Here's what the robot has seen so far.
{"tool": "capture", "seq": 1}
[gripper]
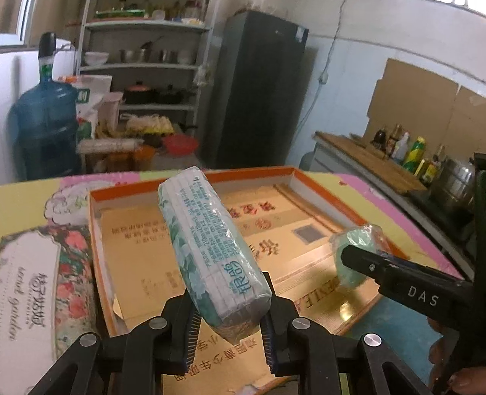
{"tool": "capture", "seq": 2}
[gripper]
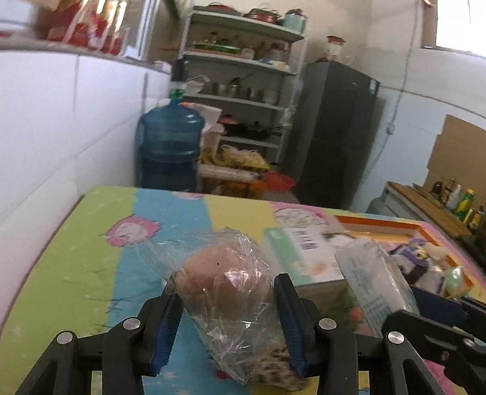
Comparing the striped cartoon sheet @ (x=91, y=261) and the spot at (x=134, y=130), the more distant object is the spot at (x=134, y=130).
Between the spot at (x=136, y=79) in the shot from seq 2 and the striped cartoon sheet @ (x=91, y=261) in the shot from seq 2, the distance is 683 millimeters.
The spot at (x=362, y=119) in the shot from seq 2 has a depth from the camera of 1885 millimeters.
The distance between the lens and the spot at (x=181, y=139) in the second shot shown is 924 millimeters.
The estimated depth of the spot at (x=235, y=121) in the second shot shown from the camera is 2068 millimeters.
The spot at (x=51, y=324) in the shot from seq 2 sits 148 millimeters from the camera.
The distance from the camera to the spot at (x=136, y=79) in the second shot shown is 680 millimeters.
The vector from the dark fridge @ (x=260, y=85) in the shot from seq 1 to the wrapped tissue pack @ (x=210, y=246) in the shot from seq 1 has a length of 1889 millimeters.
